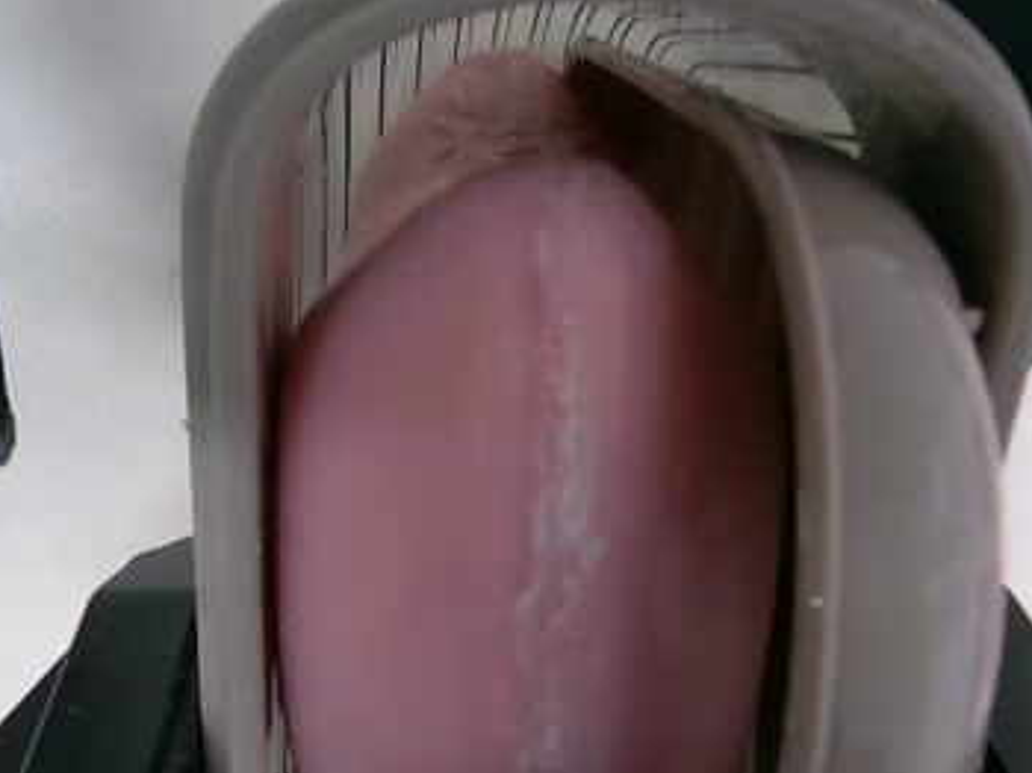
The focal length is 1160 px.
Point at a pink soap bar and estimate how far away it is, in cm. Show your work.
Location: (532, 482)
Edges: (278, 531), (779, 531)
Size in the image = 779 - 278 = 501 px
Actual size ~ 2.5 cm
Depth = focal length * actual size / size in the image = 1160 * 2.5 / 501 = 5.8 cm
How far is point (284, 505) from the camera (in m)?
0.061
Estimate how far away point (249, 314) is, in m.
0.061
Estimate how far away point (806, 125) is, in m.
0.072
